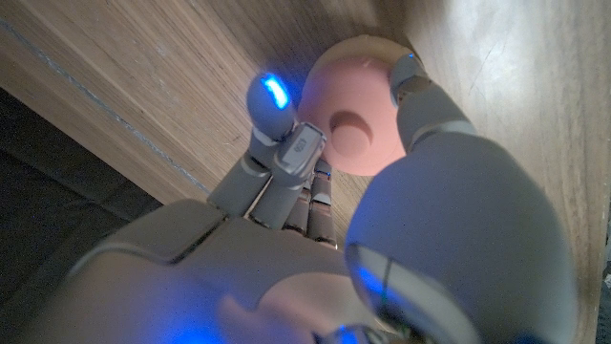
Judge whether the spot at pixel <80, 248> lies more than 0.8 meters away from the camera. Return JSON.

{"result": false}

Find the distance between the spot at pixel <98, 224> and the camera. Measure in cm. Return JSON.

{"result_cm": 48.0}

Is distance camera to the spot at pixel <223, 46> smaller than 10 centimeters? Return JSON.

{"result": false}

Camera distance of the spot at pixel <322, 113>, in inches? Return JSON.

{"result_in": 5.1}

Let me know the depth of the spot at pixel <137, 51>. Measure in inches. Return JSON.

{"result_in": 8.4}

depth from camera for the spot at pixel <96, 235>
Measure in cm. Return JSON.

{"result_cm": 47.6}

